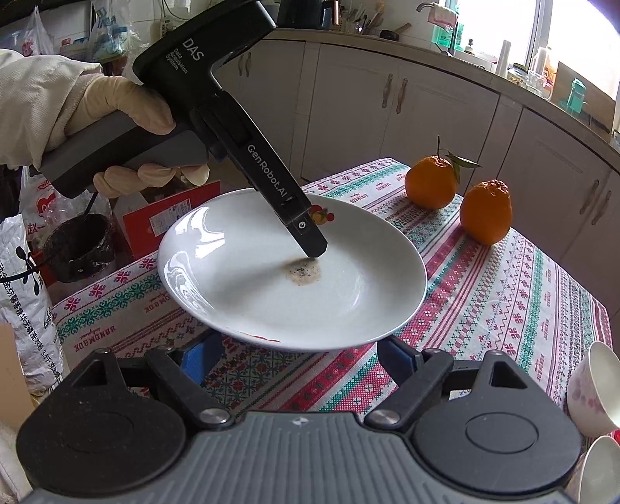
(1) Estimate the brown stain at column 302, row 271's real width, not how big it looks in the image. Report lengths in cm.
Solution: 2.1
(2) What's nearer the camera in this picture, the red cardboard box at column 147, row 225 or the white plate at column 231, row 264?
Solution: white plate
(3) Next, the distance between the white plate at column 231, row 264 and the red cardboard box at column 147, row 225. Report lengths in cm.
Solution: 65.9
